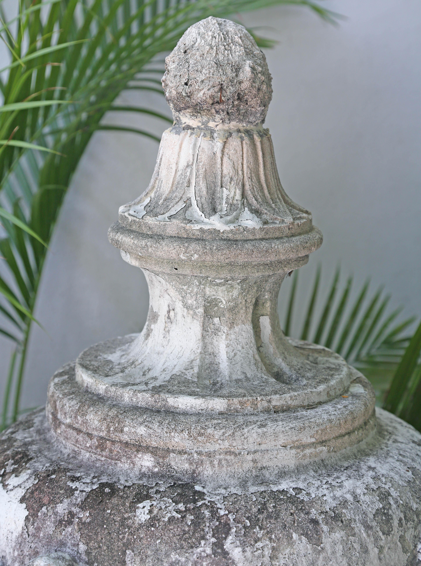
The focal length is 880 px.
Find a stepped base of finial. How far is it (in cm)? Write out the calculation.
Position in the image: (208, 431)
Edge pixels: (51, 426), (369, 435)
Size in the image = √((369 - 51)² + (435 - 426)²) = 318 px
Actual size ≈ 27.0 cm
Distance from the camera = focal length × actual size / size in the image = 880 × 27.0 / 318 = 74.7 cm
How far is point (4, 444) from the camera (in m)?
0.82
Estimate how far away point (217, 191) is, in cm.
79.5
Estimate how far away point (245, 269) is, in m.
0.78
